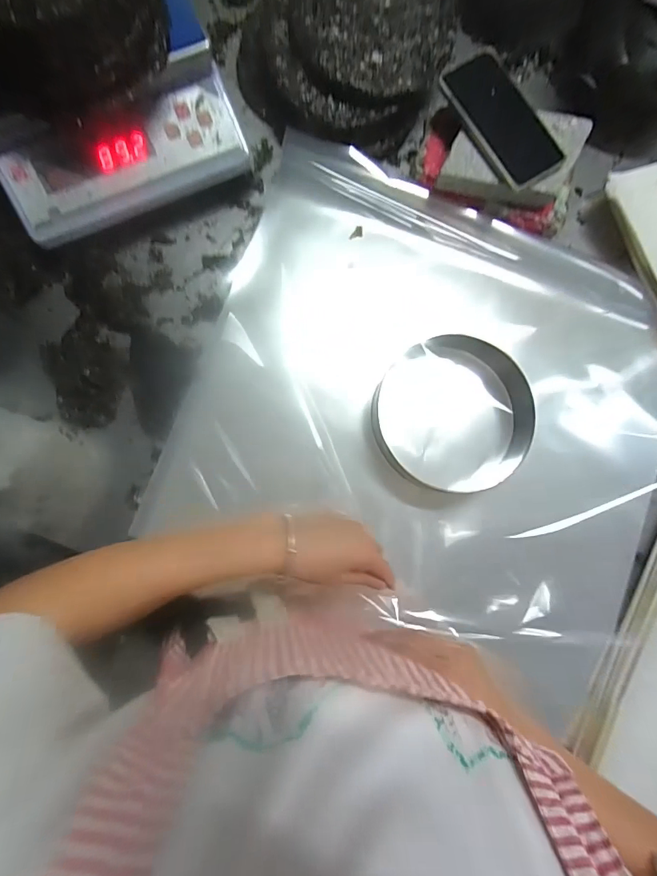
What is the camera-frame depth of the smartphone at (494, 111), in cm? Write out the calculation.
Edges: (460, 63), (540, 180)
Physical span across the view ≈ 16.6 cm
Apparent span = sqrt((540 - 460)^2 + (180 - 63)^2) = 142 px
Focal length ≈ 420 px
Distance = focal length * physical span / apparent span = 420 * 16.6 / 142 = 49.1 cm
